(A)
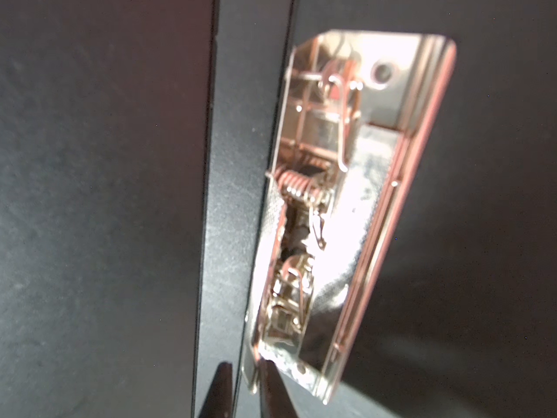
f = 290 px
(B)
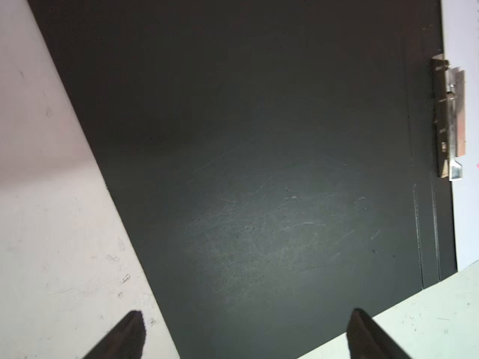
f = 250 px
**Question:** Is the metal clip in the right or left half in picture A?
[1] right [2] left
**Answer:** [1]

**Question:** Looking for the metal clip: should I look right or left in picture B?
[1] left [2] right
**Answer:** [2]

